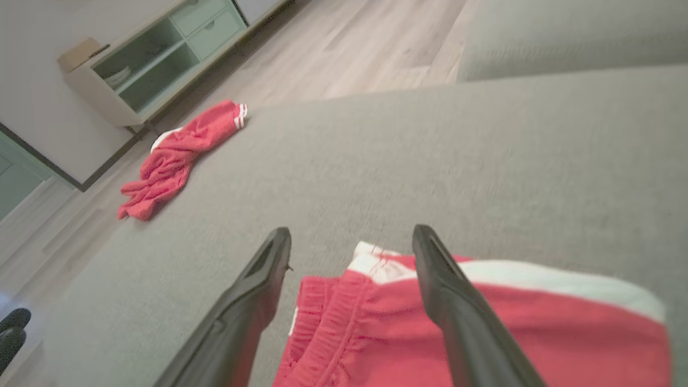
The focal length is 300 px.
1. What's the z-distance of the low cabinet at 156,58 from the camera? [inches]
70.7 inches.
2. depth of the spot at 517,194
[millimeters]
203 millimeters.
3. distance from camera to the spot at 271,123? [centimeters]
47.0 centimeters.
